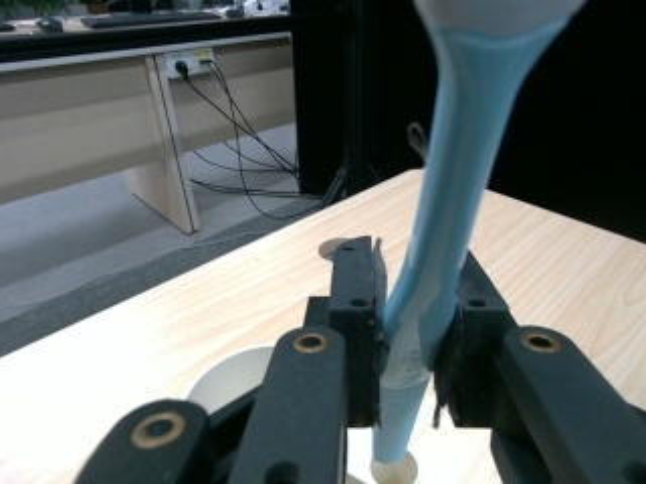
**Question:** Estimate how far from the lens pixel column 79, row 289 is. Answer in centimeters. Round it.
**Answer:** About 151 cm.

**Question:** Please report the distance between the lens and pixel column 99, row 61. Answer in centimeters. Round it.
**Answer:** About 132 cm.

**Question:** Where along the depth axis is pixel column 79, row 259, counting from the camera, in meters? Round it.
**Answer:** About 1.67 m.

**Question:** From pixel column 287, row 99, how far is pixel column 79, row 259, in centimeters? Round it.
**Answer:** About 99 cm.

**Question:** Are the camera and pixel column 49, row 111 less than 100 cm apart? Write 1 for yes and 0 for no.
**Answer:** 0

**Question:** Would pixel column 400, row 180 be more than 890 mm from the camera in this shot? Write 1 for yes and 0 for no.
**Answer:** 0

